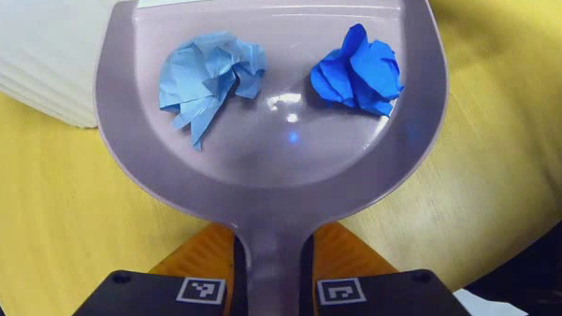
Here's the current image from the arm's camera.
Find the dustpan and give the pixel.
=> (272, 158)
The spot at (367, 179) is how far from the camera? Answer in a sentence.
=> I'd say 5.4 in.
what depth is the spot at (322, 137) at
Tell me briefly.
=> Approximately 5.9 in.
